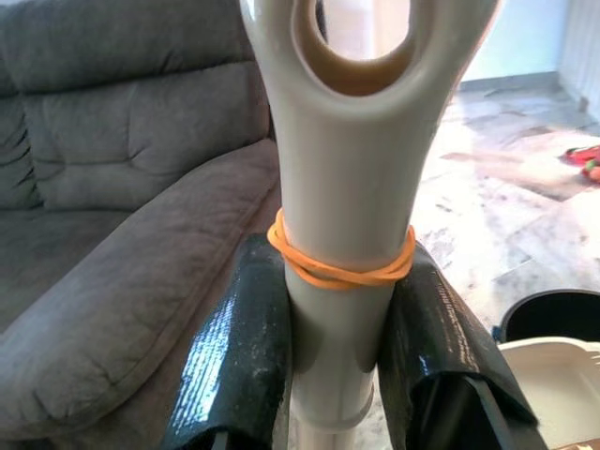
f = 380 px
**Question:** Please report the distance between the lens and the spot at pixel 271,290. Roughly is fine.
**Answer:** Around 0.07m

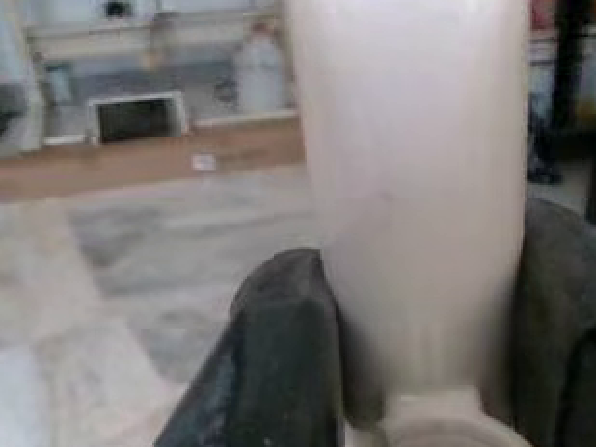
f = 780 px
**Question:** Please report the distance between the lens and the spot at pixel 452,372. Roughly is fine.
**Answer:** Around 0.08m

